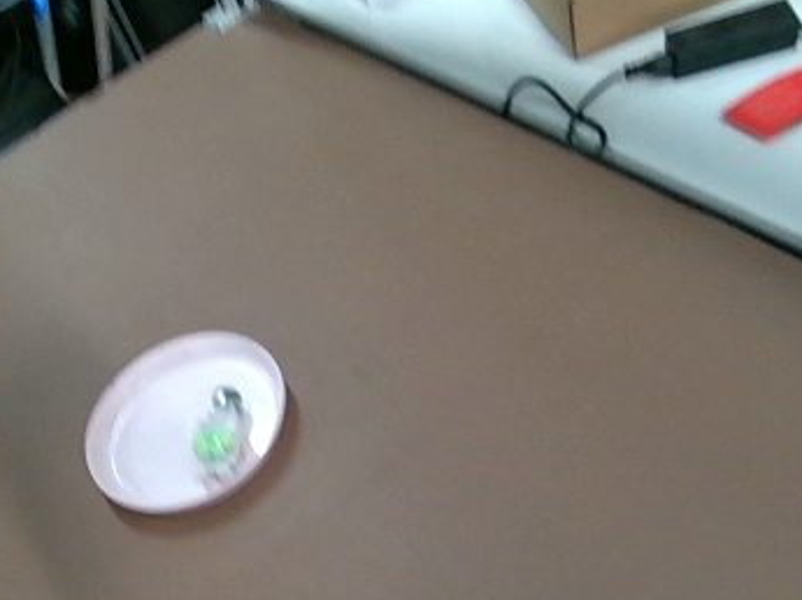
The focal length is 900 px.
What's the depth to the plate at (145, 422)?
Relative to the camera, the plate at (145, 422) sits at a depth of 82.8 centimeters.
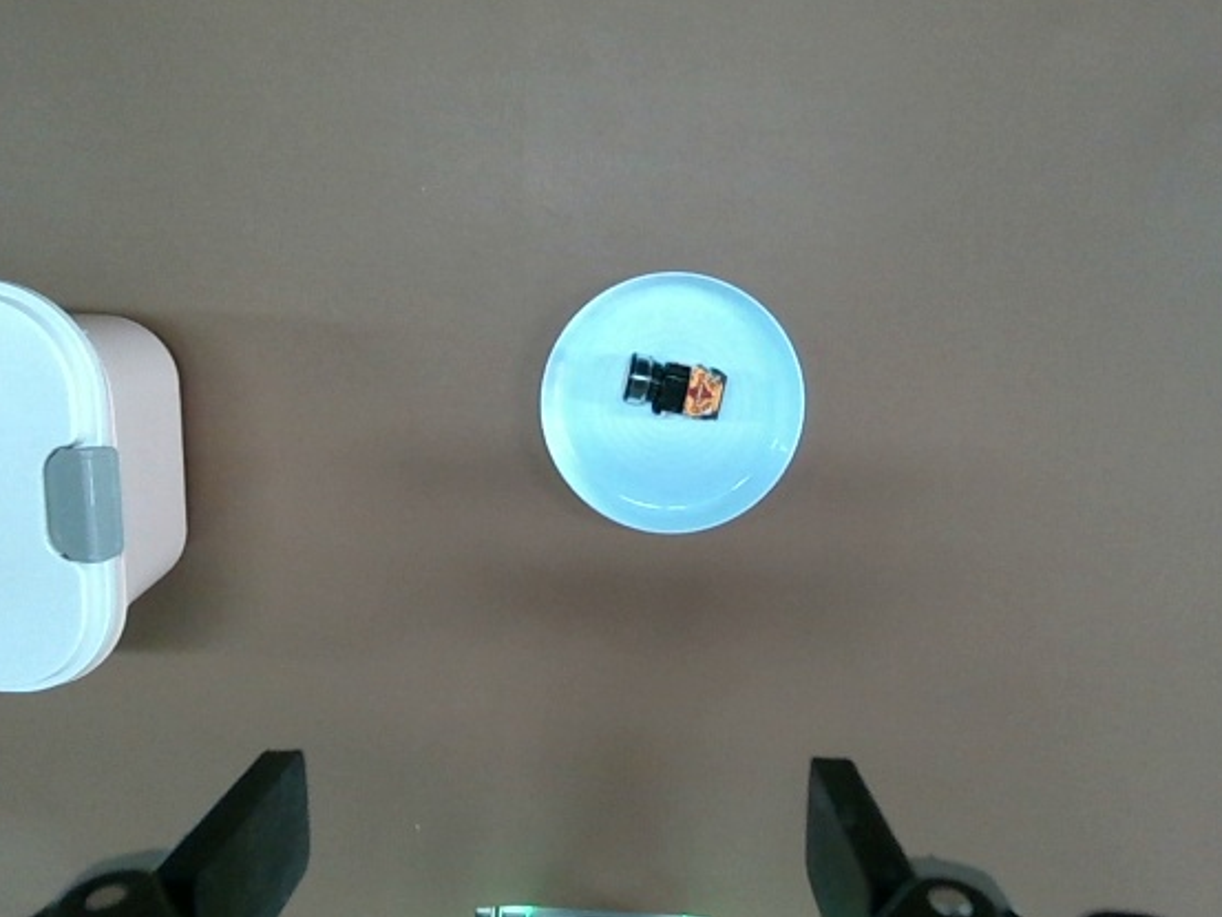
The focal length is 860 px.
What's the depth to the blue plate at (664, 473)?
Relative to the camera, the blue plate at (664, 473) sits at a depth of 63.0 centimeters.
